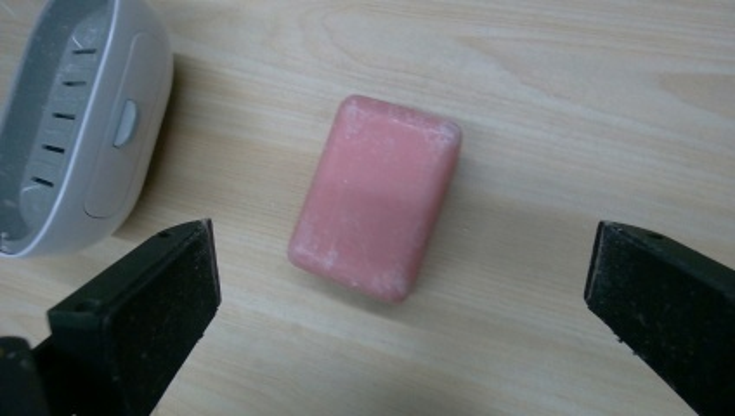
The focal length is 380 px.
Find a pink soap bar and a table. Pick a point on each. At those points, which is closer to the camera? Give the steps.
Pink soap bar: pixel (375, 196), depth: about 14.6 cm
Table: pixel (555, 78), depth: about 16.8 cm
Depths: 14.6 < 16.8
Answer: pink soap bar
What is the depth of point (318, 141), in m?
0.18
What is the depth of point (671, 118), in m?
0.16
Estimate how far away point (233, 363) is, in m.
0.18
